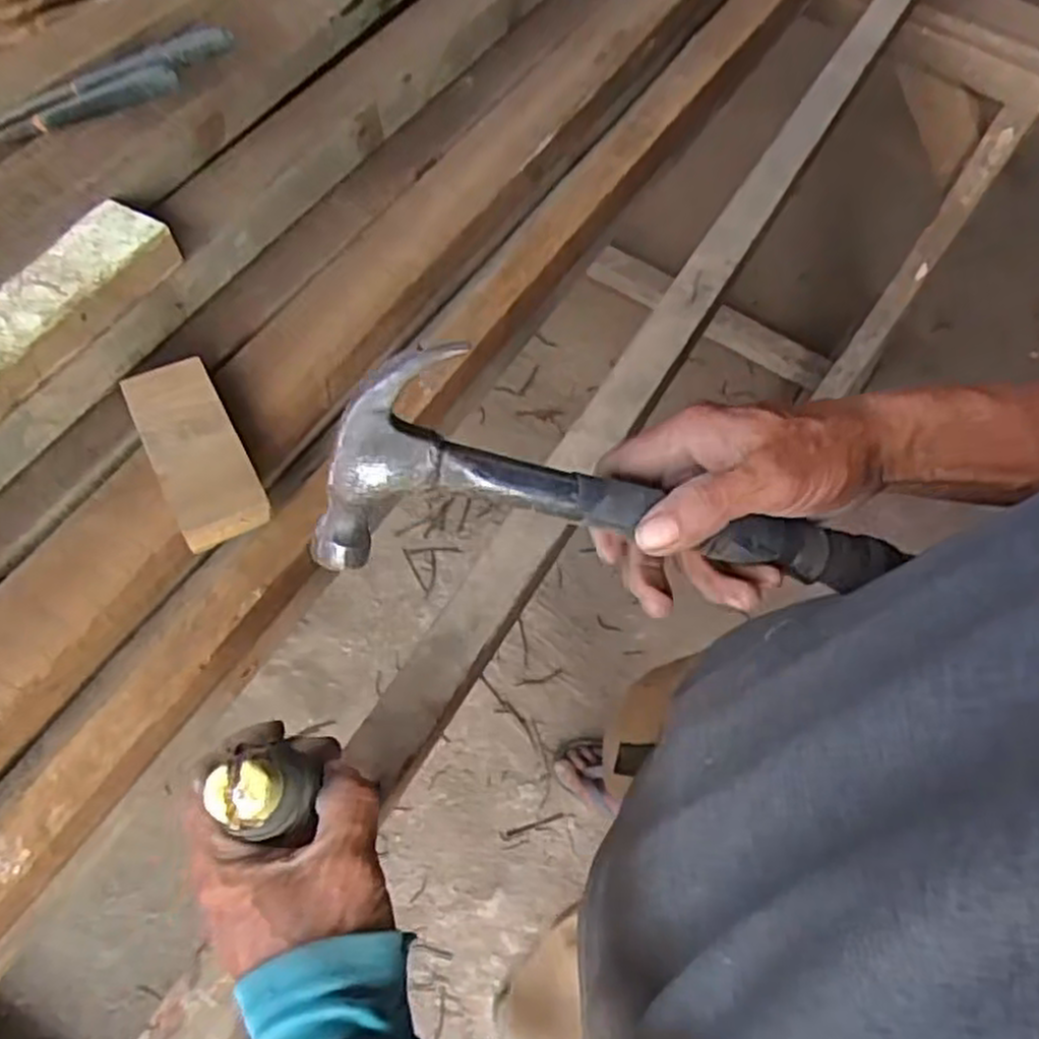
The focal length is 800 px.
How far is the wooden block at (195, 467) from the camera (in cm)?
48.0
